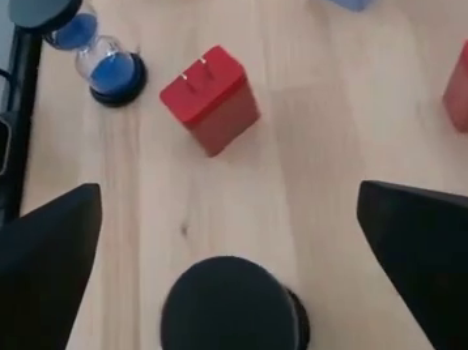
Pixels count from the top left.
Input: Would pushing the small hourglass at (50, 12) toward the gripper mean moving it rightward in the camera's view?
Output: Yes
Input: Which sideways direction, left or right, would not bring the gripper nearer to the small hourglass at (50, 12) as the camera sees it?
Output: Right
